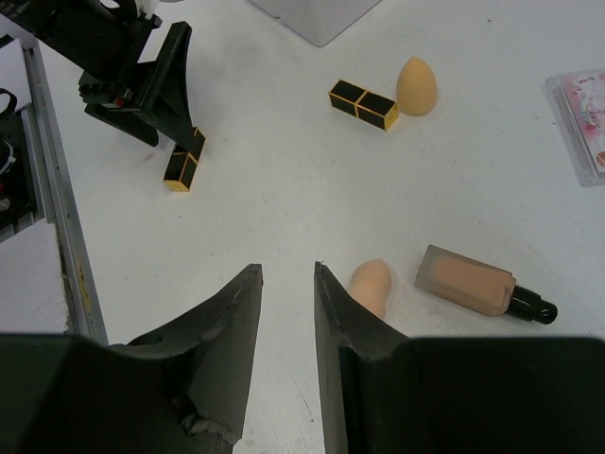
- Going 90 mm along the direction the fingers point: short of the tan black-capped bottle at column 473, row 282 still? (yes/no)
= No
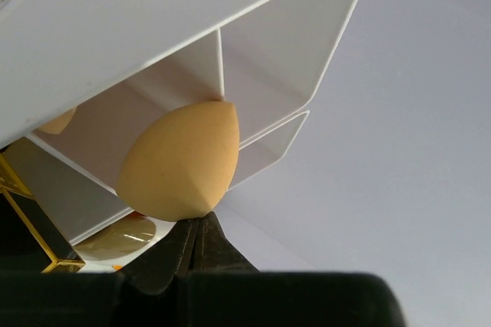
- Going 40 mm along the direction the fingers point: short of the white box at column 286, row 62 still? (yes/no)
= Yes
